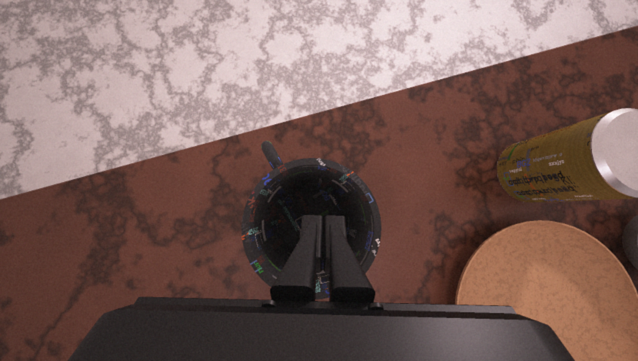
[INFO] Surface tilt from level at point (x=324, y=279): 89°
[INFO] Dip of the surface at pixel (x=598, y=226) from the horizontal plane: 0°
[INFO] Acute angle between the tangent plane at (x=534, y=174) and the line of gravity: 0°
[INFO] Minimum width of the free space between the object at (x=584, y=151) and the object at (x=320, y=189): 18.1 cm
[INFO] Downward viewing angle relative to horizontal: 83°
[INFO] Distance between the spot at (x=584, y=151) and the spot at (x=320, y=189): 23.6 cm
